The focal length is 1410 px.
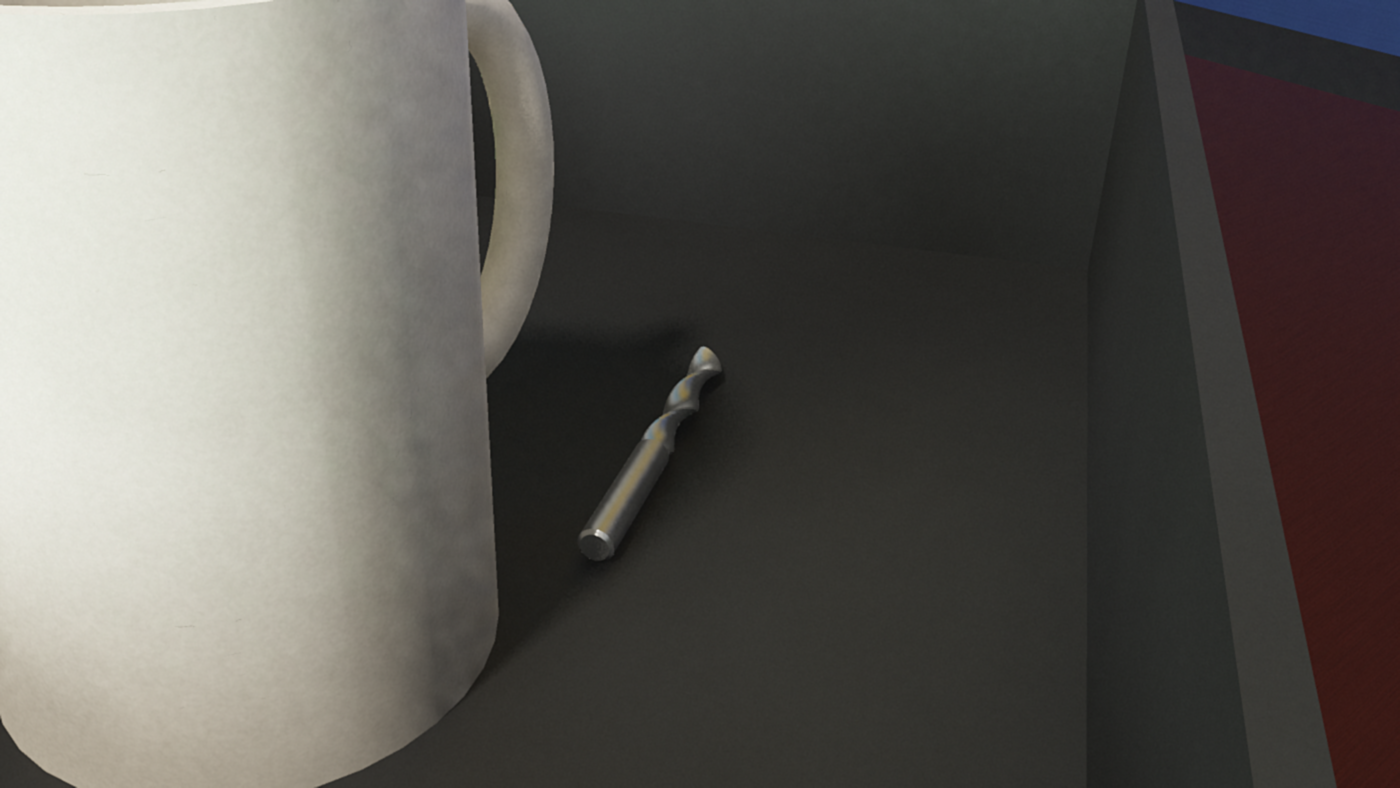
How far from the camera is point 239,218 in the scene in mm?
152

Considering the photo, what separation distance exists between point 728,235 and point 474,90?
0.249ft

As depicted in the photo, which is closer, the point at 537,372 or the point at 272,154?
the point at 272,154

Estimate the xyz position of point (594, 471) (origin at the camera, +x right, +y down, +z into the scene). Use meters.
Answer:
(-0.020, 0.015, 0.264)

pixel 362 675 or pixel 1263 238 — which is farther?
pixel 1263 238

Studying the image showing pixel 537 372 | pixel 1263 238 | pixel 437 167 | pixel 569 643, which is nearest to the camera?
pixel 437 167

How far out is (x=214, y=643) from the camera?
0.579ft

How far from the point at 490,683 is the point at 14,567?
0.07 m

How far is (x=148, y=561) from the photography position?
169 millimetres

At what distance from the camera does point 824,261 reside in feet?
1.15

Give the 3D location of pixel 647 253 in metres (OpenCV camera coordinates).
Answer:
(-0.013, -0.035, 0.350)

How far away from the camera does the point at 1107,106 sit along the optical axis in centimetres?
32.9

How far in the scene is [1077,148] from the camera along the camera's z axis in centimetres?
33.5

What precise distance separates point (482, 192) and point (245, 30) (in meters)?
0.24

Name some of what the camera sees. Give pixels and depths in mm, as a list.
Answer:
- mug (252,376): 161 mm

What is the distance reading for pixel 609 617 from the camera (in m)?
0.23

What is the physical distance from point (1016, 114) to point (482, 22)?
0.524 feet

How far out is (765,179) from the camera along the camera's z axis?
358 millimetres
